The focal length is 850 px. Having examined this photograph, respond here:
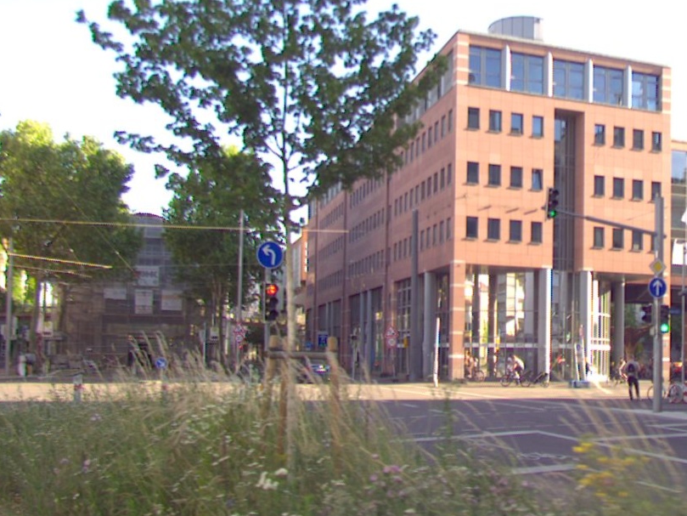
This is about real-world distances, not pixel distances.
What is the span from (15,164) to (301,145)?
52864 mm

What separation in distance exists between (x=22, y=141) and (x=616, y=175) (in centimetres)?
3755

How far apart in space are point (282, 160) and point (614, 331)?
53.2 m

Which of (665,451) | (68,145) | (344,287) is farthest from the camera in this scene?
(344,287)

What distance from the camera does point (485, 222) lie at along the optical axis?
49692mm

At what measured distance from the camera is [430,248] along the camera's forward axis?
175 ft

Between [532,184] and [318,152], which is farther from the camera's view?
[532,184]

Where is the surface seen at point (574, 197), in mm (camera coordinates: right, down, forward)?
(14558, -3786, 52110)

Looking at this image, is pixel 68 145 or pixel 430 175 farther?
pixel 68 145

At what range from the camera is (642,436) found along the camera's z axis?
52.7 ft

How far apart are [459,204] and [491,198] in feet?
6.61

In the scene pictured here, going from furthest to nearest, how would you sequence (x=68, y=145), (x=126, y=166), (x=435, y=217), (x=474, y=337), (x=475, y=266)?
(x=126, y=166) → (x=68, y=145) → (x=474, y=337) → (x=435, y=217) → (x=475, y=266)

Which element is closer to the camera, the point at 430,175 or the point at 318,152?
the point at 318,152

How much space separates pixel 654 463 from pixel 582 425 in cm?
768

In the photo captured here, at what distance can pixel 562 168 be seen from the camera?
52.6 metres

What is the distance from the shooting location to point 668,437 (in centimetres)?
1589

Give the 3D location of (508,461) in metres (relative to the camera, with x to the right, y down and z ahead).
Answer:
(2.41, 2.89, 12.07)

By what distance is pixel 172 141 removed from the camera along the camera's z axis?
25.9 feet

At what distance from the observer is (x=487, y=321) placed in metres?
52.0

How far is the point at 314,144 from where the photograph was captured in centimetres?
780

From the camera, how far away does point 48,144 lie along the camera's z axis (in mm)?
59826

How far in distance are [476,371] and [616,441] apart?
113 feet

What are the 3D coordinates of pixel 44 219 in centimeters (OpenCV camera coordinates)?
(-1927, -227, 6174)
